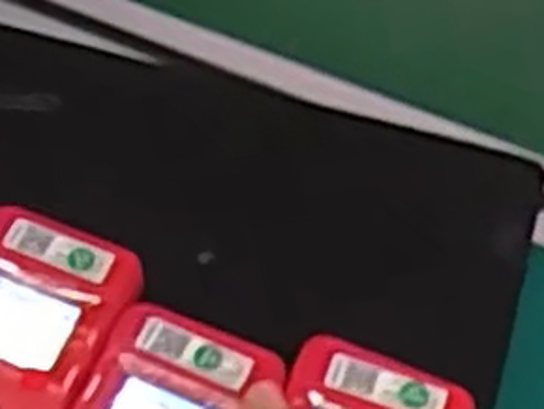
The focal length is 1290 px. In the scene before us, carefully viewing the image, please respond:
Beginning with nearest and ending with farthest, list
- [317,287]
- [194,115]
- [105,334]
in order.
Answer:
1. [105,334]
2. [194,115]
3. [317,287]

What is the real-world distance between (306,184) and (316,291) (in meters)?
0.070

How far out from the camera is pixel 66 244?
1.467ft

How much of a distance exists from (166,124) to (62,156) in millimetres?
52

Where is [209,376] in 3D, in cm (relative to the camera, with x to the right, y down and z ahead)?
(-2.1, 5.7, 42.5)

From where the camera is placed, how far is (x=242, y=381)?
1.398 ft

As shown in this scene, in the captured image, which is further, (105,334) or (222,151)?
(222,151)

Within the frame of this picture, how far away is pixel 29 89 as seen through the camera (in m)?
0.523

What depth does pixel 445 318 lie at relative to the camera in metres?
0.571

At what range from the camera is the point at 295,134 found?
52.5 cm

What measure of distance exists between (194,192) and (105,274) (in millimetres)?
101

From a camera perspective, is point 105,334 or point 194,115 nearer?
point 105,334

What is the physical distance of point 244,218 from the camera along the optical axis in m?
0.550

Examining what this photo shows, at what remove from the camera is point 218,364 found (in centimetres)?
42.7

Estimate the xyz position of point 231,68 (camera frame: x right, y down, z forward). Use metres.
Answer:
(-0.017, -0.057, 0.545)

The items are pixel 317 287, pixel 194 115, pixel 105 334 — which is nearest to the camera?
pixel 105 334

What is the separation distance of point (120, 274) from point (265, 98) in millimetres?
122

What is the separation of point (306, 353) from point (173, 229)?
0.481 ft

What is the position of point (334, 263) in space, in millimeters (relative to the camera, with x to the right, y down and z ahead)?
(27, 26, 563)

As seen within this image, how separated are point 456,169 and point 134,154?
5.11 inches

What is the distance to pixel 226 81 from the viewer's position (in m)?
0.544

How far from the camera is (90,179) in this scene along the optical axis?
54.5cm
